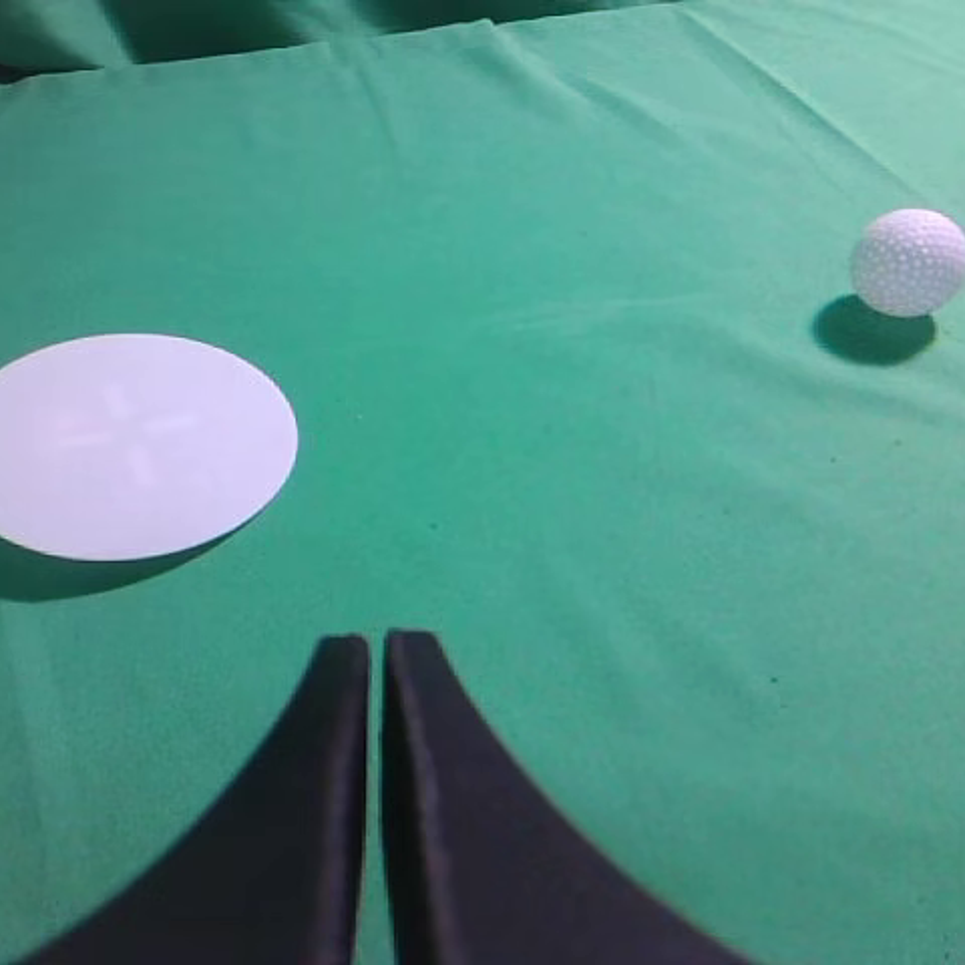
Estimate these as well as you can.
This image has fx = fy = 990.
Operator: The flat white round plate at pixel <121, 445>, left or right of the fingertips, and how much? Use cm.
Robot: left: 8.5 centimetres
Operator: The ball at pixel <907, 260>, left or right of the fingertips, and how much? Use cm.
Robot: right: 19.0 centimetres
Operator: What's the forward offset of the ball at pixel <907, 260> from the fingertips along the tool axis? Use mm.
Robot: ~256 millimetres
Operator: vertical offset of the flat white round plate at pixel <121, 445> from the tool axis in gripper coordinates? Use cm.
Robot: down: 4.6 centimetres
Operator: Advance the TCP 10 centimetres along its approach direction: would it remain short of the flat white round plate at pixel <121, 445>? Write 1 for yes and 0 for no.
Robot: 1
